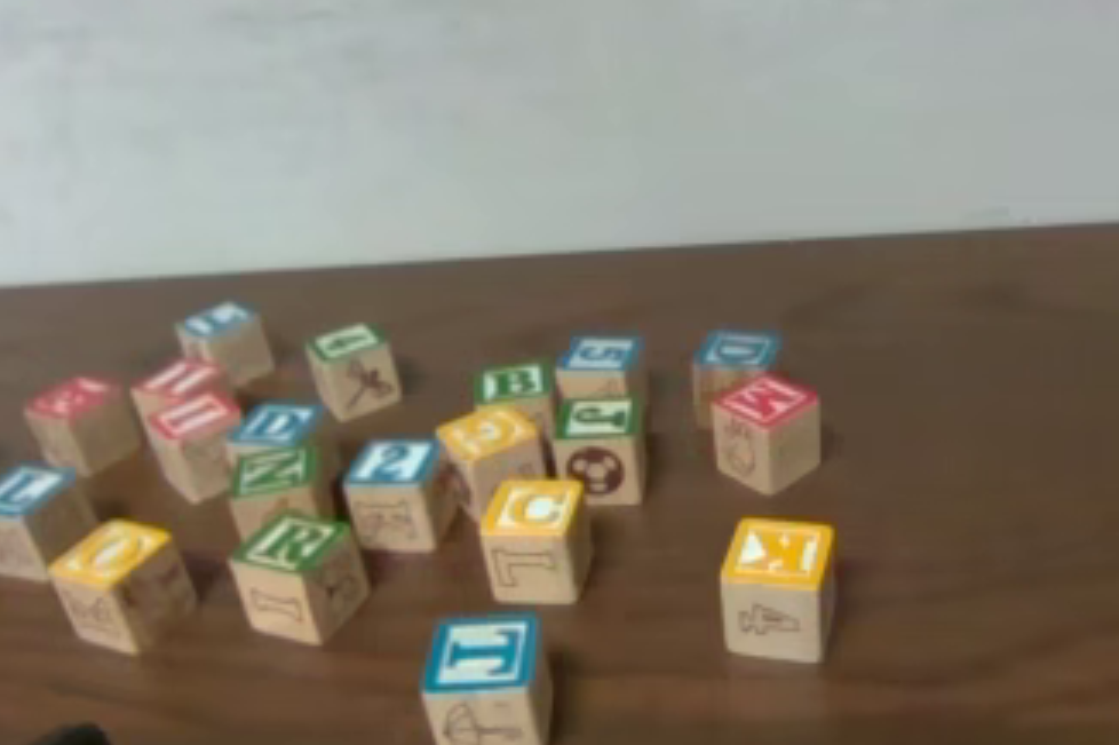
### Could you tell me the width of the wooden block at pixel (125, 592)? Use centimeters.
3.8 centimeters

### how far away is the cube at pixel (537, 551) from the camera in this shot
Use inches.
14.3 inches

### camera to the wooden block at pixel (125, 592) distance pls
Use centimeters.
36.2 centimeters

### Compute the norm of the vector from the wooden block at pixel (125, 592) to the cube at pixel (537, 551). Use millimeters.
135 millimeters

